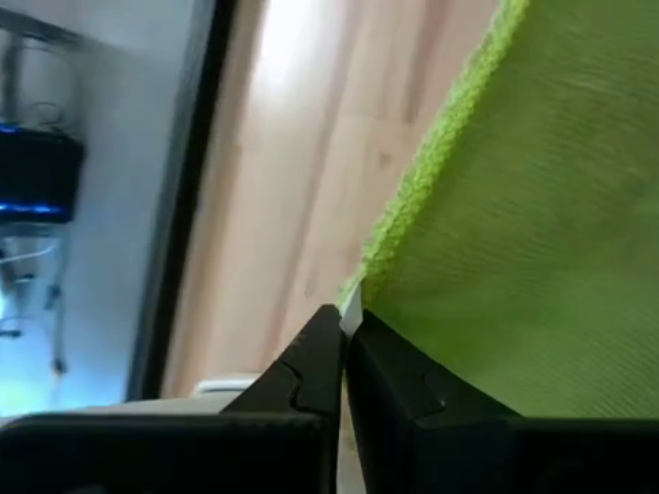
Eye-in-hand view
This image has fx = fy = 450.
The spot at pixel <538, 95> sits 11 centimetres from the camera.
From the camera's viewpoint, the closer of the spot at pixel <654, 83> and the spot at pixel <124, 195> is the spot at pixel <654, 83>.
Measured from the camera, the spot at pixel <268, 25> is 25 centimetres away.
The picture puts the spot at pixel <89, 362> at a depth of 236 centimetres.
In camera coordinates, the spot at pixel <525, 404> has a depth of 12 centimetres.
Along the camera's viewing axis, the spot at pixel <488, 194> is 11 centimetres out.
